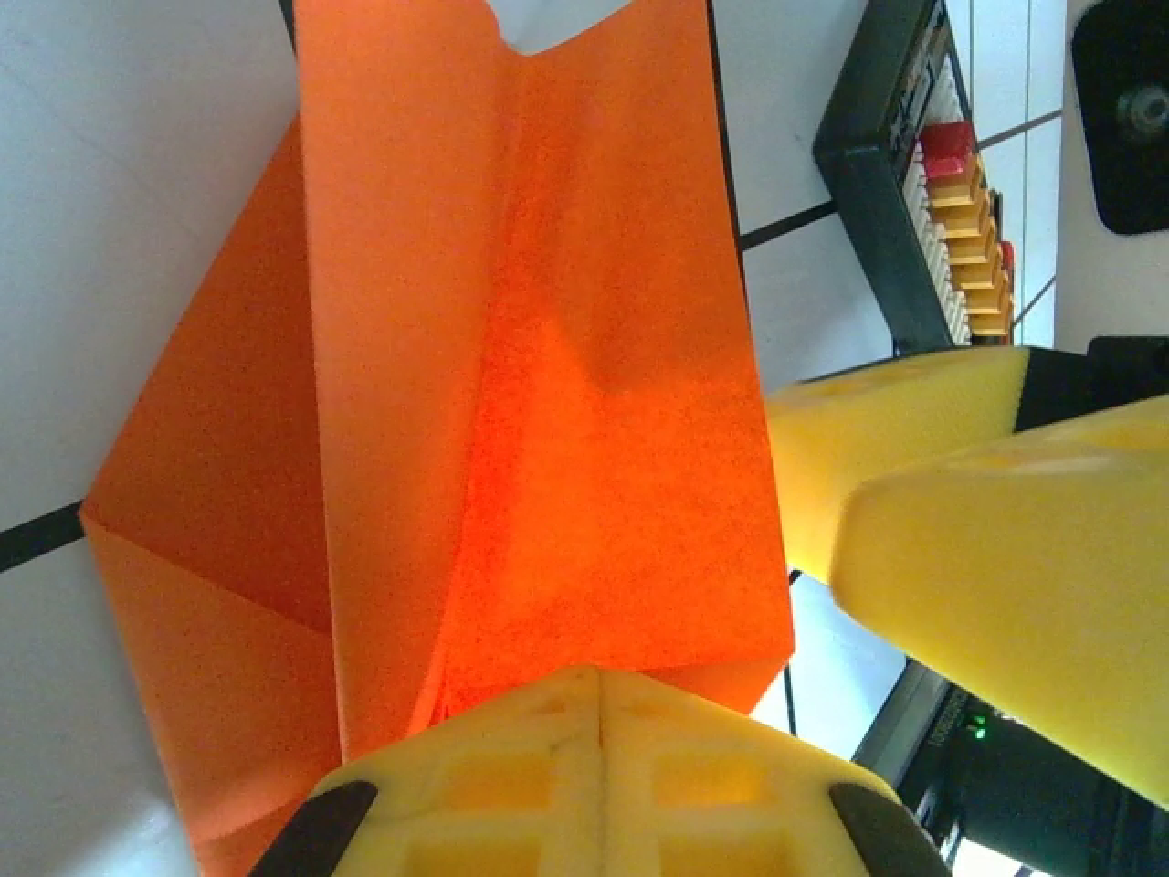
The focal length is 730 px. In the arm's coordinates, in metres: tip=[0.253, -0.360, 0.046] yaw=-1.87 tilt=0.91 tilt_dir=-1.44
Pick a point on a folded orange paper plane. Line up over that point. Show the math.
Folded orange paper plane: pixel (548, 366)
Spot straight below the gripper: (460, 652)
Gap right in the image ≈ 0.017 m
Gap up in the image ≈ 0.043 m
Image right, in the arm's axes = (cos(yaw), sin(yaw)) = (cos(-1.87), sin(-1.87)) = (-0.295, -0.956)
Image up, in the arm's axes = (-sin(yaw), cos(yaw)) = (0.956, -0.295)
Move = gap right × image right + gap up × image up = 0.017 × (-0.295, -0.956) + 0.043 × (0.956, -0.295) = (0.036, -0.029) m
Goal = tip + move = (0.253, -0.360) + (0.036, -0.029) = (0.289, -0.389) m
Length of the move = √(0.036² + (-0.029)²) = 0.046 m
Lined up before the move (within 0.02 m)? 0.046 ≥ 0.02, so no
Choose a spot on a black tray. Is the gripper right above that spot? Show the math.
Black tray: pixel (874, 137)
Spot straight below the gripper: (460, 652)
Gap right in the image ≈ 0.135 m
Gap up in the image ≈ 0.102 m
Image right, in the arm's axes = (cos(yaw), sin(yaw)) = (cos(-1.87), sin(-1.87)) = (-0.295, -0.956)
Image up, in the arm's axes = (-sin(yaw), cos(yaw)) = (0.956, -0.295)
Move = gap right × image right + gap up × image up = 0.135 × (-0.295, -0.956) + 0.102 × (0.956, -0.295) = (0.058, -0.159) m
Goal = tip + move = (0.253, -0.360) + (0.058, -0.159) = (0.311, -0.519) m
Length of the move = √(0.058² + (-0.159)²) = 0.169 m
Lined up (within 0.02 m)? 0.169 ≥ 0.02, so no
